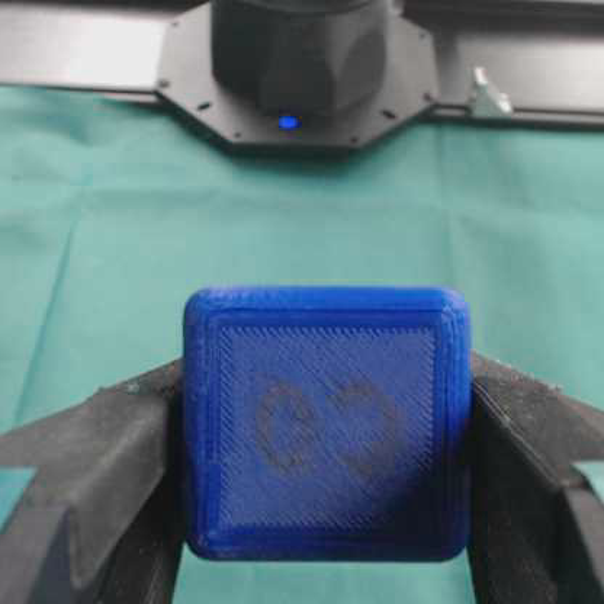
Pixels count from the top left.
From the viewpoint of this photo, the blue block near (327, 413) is 13.8 centimetres away.
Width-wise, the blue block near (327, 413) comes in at 4.2 centimetres.
